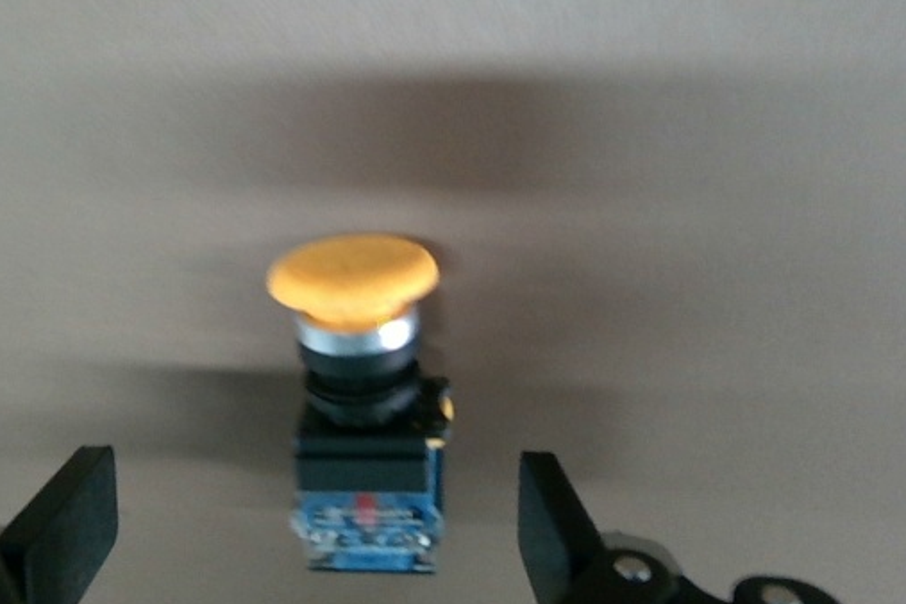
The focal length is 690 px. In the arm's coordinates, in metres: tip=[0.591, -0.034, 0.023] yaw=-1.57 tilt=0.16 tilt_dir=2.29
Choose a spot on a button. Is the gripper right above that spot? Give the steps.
Button: pixel (360, 404)
Going straight down, the gripper lands at: (323, 467)
Gap right in the image ≈ 0.008 m
Gap up in the image ≈ 0.015 m
Image right, in the arm's axes = (cos(yaw), sin(yaw)) = (cos(-1.57), sin(-1.57)) = (0.001, -1.000)
Image up, in the arm's axes = (-sin(yaw), cos(yaw)) = (1.000, 0.001)
Move = gap right × image right + gap up × image up = 0.008 × (0.001, -1.000) + 0.015 × (1.000, 0.001) = (0.015, -0.008) m
Target = tip + move = (0.591, -0.034) + (0.015, -0.008) = (0.606, -0.042) m
Length of the move = √(0.015² + (-0.008)²) = 0.017 m
Lined up (within 0.02 m)? 0.017 < 0.02, so yes
